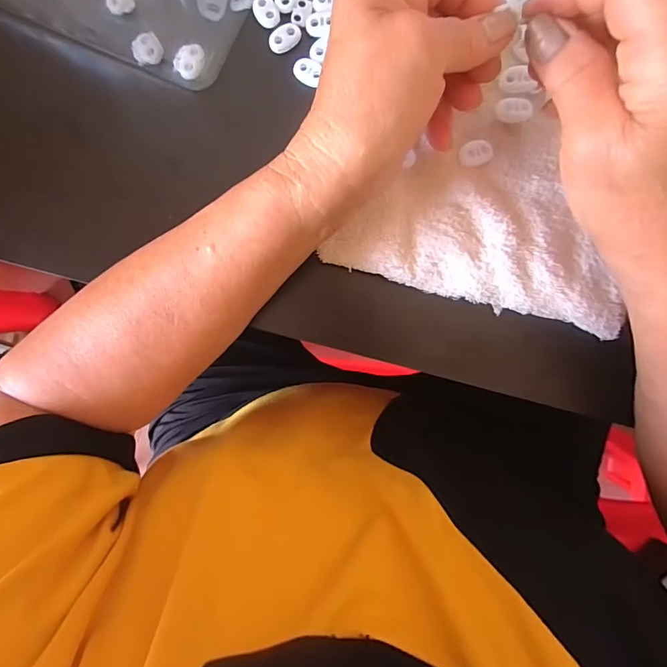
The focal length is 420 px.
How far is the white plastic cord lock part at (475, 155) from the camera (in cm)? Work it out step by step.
Edges: (458, 154), (493, 154)
Physical span ≈ 2.1 cm
Span in pixels = 493 - 458 = 35 px
Distance = focal length × physical span / span in pixels = 420 × 2.1 / 35 = 25.2 cm
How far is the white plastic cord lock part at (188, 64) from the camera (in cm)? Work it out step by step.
Edges: (189, 44), (189, 81)
Physical span ≈ 2.5 cm
Span in pixels = 81 - 44 = 37 px
Distance = focal length × physical span / span in pixels = 420 × 2.5 / 37 = 28.4 cm
